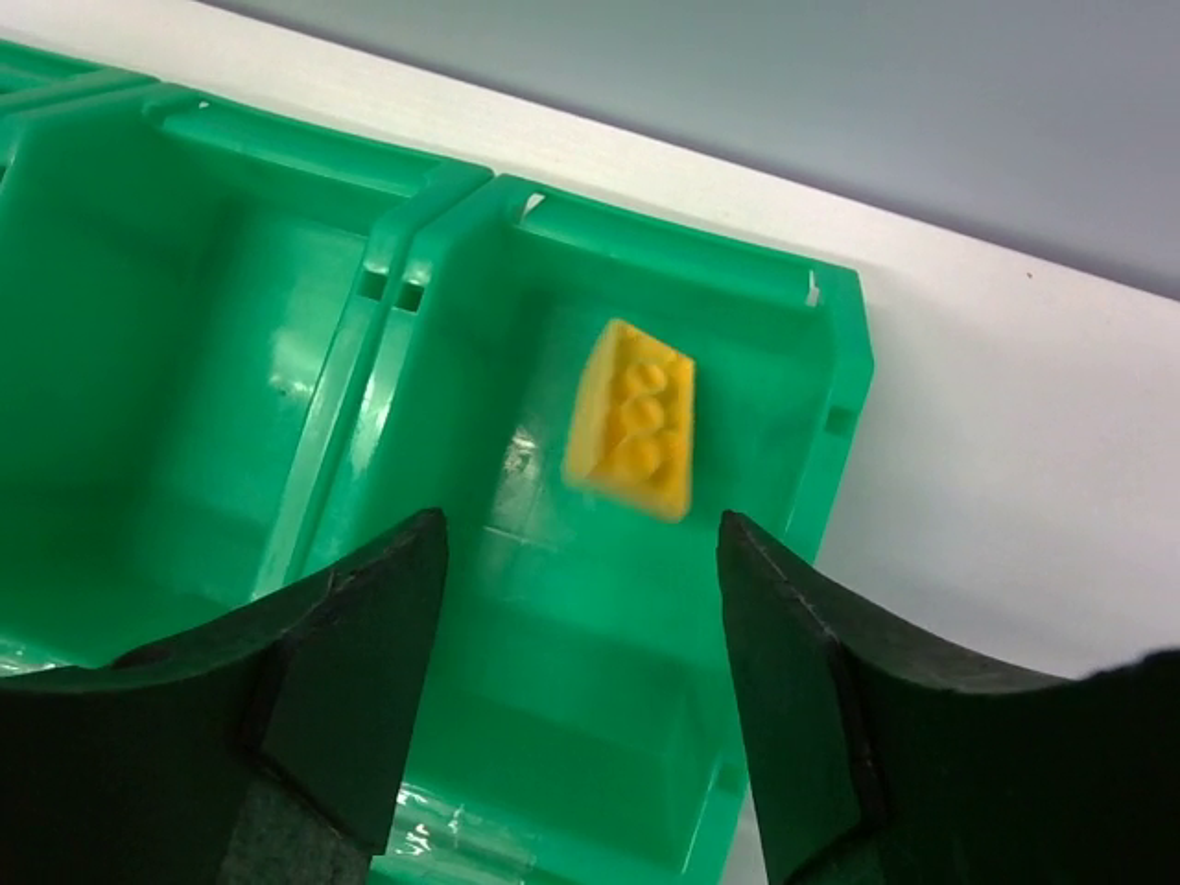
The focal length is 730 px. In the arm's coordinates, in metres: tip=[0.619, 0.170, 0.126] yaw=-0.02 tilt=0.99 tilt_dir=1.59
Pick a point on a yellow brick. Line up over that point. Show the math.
Yellow brick: at (629, 452)
Where the gripper would land: (610, 527)
Offset right in the picture ≈ 0.009 m
Offset up in the picture ≈ 0.023 m
Picture right, in the arm's axes = (cos(yaw), sin(yaw)) = (cos(-0.02), sin(-0.02)) = (1.000, -0.020)
Picture up, in the arm's axes = (-sin(yaw), cos(yaw)) = (0.020, 1.000)
Move = offset right · picture right + offset up · picture up = 0.009 · (1.000, -0.020) + 0.023 · (0.020, 1.000) = (0.009, 0.023) m
New position = tip + move = (0.619, 0.170) + (0.009, 0.023) = (0.628, 0.193) m
Length of the move = √(0.009² + 0.023²) = 0.025 m
Already lined up (within 0.02 m)? 0.025 ≥ 0.02, so no
